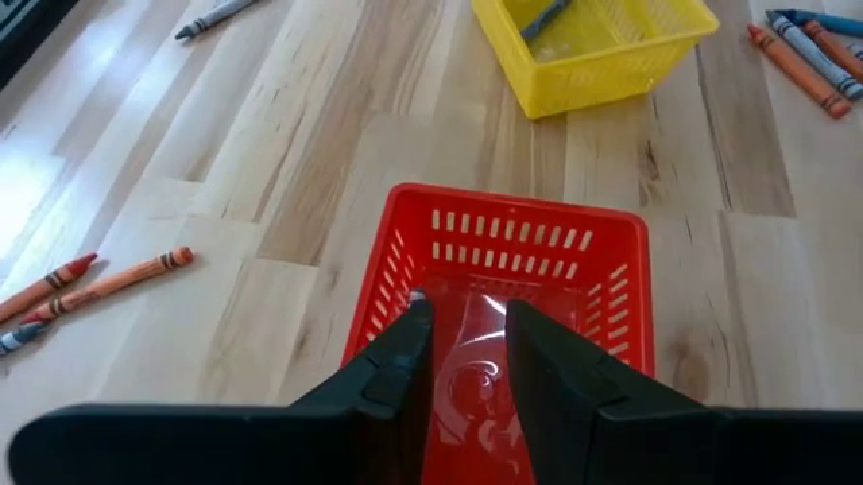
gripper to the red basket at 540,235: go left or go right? Right
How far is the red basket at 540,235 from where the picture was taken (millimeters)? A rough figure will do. 209 mm
